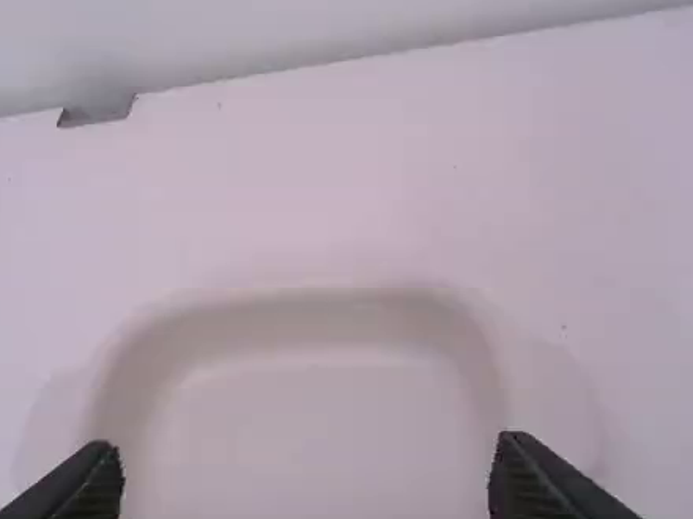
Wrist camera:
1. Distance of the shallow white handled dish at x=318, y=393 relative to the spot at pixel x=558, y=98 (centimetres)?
26.2 cm or so.
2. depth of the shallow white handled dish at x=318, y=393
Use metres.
Around 0.304 m.
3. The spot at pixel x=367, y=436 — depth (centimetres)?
Depth: 28.7 cm.
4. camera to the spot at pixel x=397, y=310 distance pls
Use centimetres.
Roughly 30.6 cm from the viewpoint.
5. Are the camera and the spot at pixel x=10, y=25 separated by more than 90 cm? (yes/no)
No.
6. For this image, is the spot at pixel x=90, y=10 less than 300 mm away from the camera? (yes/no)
No.
